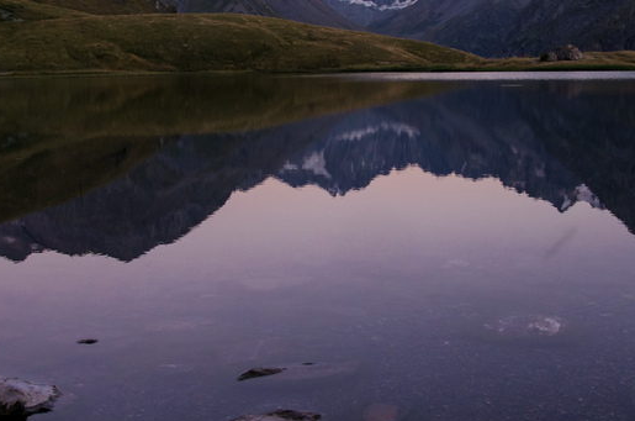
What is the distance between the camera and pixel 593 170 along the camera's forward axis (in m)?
49.3

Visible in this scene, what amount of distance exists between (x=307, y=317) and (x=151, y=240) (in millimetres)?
11912

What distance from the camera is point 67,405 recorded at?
16323mm

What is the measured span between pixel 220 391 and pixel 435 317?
7.11m

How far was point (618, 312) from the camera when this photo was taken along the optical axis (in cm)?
2221

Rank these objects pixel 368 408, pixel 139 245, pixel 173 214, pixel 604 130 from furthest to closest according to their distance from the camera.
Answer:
pixel 604 130 → pixel 173 214 → pixel 139 245 → pixel 368 408

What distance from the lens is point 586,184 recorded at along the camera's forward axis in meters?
44.6

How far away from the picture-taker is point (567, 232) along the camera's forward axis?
3273 cm

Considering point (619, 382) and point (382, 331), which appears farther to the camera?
point (382, 331)

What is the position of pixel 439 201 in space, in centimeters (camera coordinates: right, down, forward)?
(609, -42, 4047)

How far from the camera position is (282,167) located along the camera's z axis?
5241 centimetres

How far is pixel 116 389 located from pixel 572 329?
11.5 metres

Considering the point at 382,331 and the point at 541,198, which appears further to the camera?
the point at 541,198

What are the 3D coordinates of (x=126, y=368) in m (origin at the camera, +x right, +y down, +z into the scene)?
(-4.38, 3.62, 18.38)

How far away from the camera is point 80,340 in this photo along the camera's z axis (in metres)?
20.4

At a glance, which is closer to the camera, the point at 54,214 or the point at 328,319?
the point at 328,319

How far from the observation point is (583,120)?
79968 millimetres

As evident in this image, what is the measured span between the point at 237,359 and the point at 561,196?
26717mm

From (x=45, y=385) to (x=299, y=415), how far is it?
5.49 metres

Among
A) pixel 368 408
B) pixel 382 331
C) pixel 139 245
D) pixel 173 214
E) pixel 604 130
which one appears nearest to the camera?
pixel 368 408

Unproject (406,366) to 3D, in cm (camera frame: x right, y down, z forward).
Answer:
(201, 352, 1832)

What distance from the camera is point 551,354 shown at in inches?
745

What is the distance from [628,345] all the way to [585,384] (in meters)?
3.15
